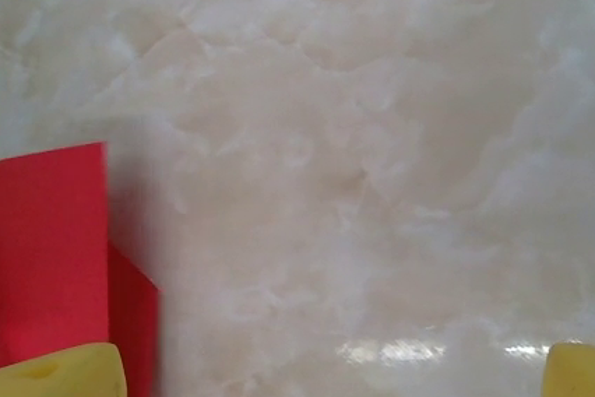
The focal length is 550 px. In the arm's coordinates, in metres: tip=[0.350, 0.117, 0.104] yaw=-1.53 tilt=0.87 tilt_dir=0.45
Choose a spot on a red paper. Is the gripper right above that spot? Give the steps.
Red paper: pixel (6, 273)
Where the gripper would land: (462, 359)
Gap right in the picture ≈ -0.176 m
Gap up in the picture ≈ 0.033 m
Picture right, in the arm's axes = (cos(yaw), sin(yaw)) = (cos(-1.53), sin(-1.53)) = (0.041, -0.999)
Picture up, in the arm's axes = (-sin(yaw), cos(yaw)) = (0.999, 0.041)
Move = gap right × picture right + gap up × picture up = -0.176 × (0.041, -0.999) + 0.033 × (0.999, 0.041) = (0.026, 0.177) m
Target = tip + move = (0.350, 0.117) + (0.026, 0.177) = (0.376, 0.294) m
Distance to move = √(0.026² + 0.177²) = 0.179 m
Lined up (within 0.02 m)? 0.179 ≥ 0.02, so no
